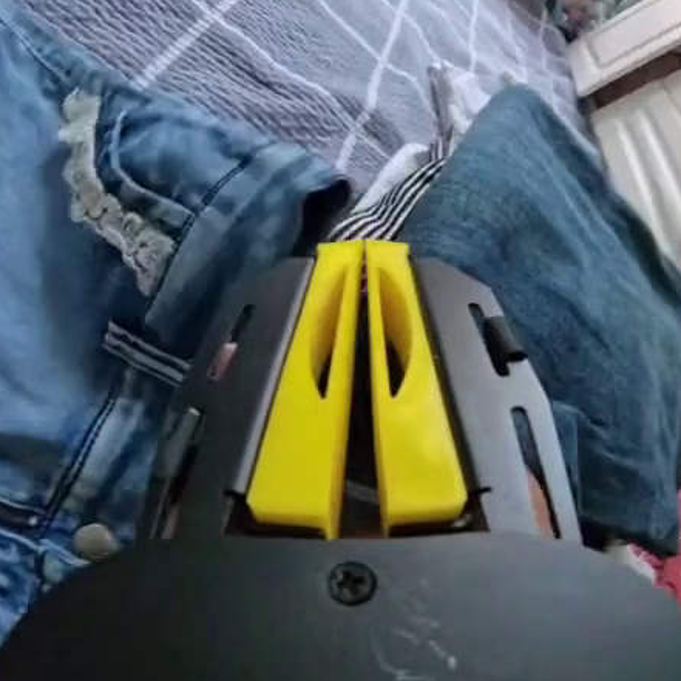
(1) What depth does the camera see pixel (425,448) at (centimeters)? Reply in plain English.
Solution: Its depth is about 7.1 cm.
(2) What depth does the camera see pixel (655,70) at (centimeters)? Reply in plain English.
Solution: Its depth is about 89.4 cm.
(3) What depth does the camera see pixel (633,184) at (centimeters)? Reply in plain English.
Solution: Its depth is about 90.6 cm.
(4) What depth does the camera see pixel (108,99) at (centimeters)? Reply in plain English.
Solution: Its depth is about 23.4 cm.
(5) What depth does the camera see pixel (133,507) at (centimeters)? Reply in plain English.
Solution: Its depth is about 21.0 cm.
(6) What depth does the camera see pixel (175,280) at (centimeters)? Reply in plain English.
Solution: Its depth is about 22.2 cm.
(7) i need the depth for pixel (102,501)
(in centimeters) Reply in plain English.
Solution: I'd say 20.1 cm.
